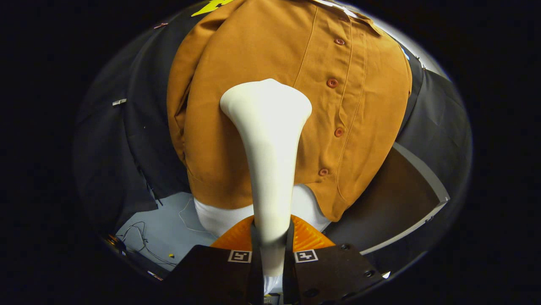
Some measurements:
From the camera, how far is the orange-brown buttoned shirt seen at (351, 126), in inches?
7.1 inches
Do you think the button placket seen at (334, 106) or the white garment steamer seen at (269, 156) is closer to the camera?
The white garment steamer
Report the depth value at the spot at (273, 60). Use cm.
13.3 centimeters
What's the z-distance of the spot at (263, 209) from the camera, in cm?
10.6 centimeters
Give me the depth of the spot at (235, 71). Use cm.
13.3 centimeters
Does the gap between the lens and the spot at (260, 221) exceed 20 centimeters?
No
